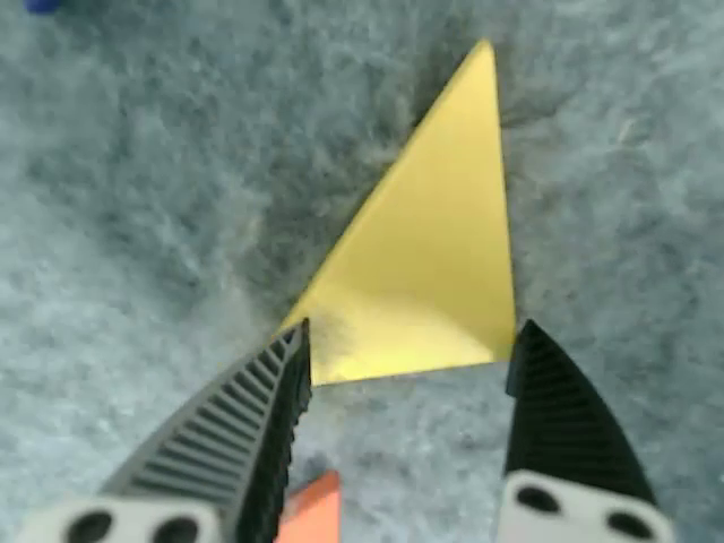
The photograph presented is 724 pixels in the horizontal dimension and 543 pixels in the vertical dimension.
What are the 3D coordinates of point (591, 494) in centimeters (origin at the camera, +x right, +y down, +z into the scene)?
(3.3, 3.2, 7.3)

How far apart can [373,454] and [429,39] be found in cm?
10.5

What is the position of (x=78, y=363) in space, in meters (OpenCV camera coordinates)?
(-0.070, 0.022, 0.127)

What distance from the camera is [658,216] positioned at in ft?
0.378

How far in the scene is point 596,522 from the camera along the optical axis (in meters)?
0.069

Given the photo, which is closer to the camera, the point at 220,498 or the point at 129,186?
the point at 220,498

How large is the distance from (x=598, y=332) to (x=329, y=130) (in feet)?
0.269

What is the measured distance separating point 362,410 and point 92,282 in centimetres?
7.3

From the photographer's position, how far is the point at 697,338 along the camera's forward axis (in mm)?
129

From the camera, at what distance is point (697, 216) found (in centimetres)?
11.5

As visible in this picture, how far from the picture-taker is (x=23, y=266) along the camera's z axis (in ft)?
0.383

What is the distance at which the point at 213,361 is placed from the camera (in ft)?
0.418

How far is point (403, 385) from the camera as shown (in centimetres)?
13.2

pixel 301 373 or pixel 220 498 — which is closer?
pixel 220 498

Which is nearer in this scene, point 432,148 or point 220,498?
point 220,498

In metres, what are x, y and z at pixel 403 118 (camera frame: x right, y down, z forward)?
(0.009, -0.032, 0.105)

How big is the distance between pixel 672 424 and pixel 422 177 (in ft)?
0.330

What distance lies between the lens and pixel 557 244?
0.118m

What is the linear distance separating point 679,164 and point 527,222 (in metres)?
0.034

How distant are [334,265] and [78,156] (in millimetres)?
58

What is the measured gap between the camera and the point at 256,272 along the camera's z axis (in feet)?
0.389
